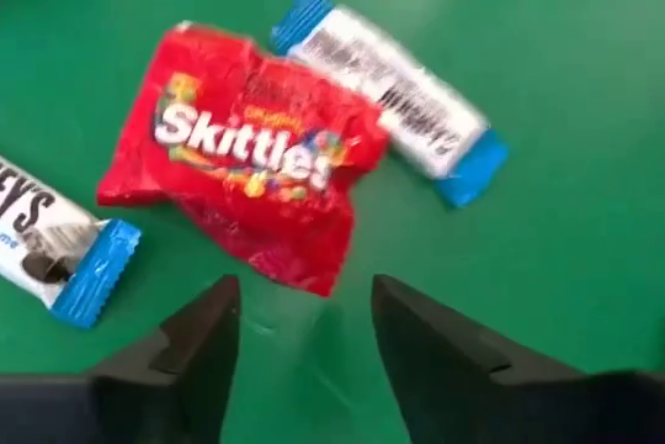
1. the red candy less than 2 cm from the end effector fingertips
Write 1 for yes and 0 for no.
0
